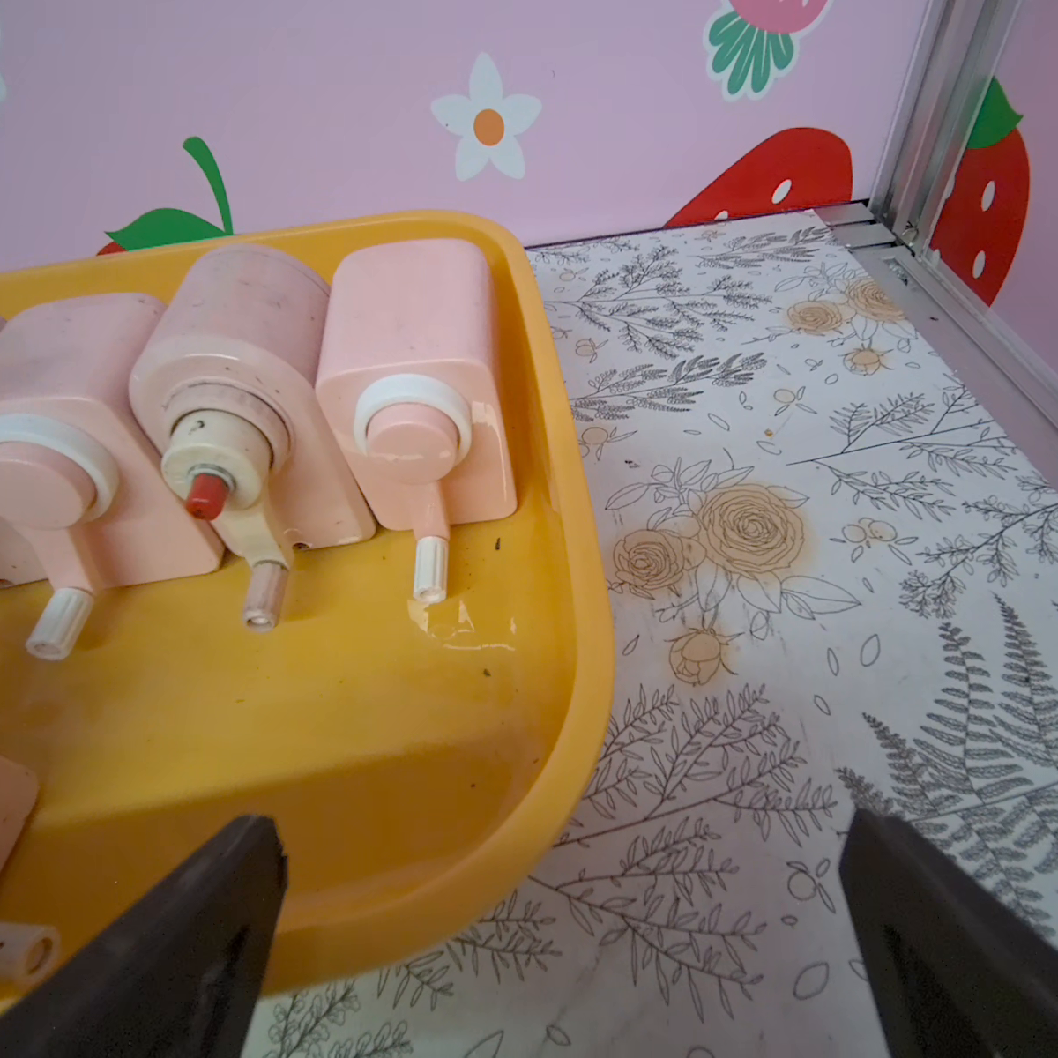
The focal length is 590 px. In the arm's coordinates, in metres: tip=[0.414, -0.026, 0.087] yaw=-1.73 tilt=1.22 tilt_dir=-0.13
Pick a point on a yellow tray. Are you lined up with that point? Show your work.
Yellow tray: pixel (396, 725)
Going straight down, the gripper lands at: (580, 950)
Error right in the picture ≈ -0.057 m
Error up in the picture ≈ 0.055 m
Picture right, in the arm's axes = (cos(yaw), sin(yaw)) = (cos(-1.73), sin(-1.73)) = (-0.159, -0.987)
Picture up, in the arm's axes = (-sin(yaw), cos(yaw)) = (0.987, -0.159)
Move = error right × picture right + error up × picture up = -0.057 × (-0.159, -0.987) + 0.055 × (0.987, -0.159) = (0.063, 0.048) m
Goal = tip + move = (0.414, -0.026) + (0.063, 0.048) = (0.477, 0.022) m
Length of the move = √(0.063² + 0.048²) = 0.079 m
Lined up (within 0.02 m)? 0.079 ≥ 0.02, so no
